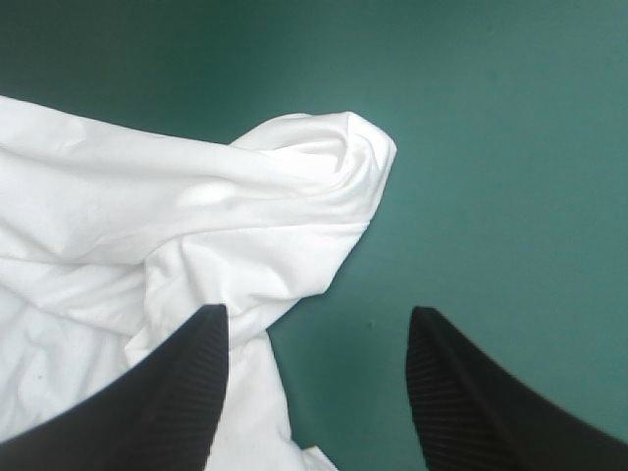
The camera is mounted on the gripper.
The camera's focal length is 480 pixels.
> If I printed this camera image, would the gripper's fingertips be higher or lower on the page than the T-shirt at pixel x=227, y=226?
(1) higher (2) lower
(2)
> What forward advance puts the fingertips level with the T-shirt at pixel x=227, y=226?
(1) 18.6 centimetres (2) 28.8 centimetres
(1)
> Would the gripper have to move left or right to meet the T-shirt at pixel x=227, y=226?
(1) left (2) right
(1)
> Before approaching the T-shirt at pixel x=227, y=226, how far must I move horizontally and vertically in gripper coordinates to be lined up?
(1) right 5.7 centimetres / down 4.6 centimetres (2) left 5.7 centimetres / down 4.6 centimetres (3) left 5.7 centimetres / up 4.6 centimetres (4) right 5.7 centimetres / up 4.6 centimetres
(2)
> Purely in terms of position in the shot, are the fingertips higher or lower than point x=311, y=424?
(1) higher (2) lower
(1)
